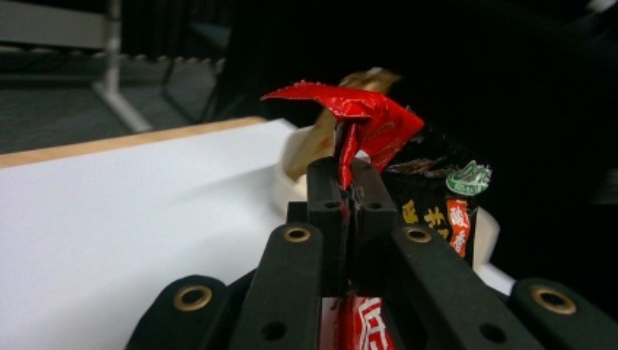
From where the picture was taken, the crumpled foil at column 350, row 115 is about 0.095 m away.
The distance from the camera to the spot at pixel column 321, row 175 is 0.099 m.
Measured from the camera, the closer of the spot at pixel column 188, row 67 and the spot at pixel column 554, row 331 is the spot at pixel column 554, row 331.
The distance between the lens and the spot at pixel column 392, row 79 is 0.339 m.
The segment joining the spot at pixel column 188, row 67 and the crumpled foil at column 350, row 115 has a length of 2.479 m.
